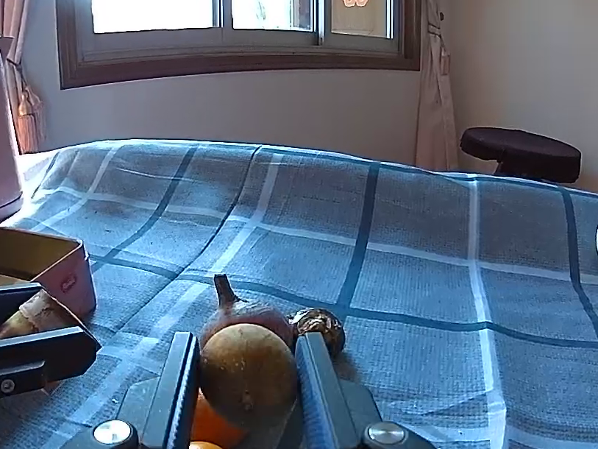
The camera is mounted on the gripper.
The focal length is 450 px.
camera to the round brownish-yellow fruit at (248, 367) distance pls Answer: Approx. 10.7 cm.
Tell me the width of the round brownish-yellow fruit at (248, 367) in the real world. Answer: Approx. 2.4 cm.
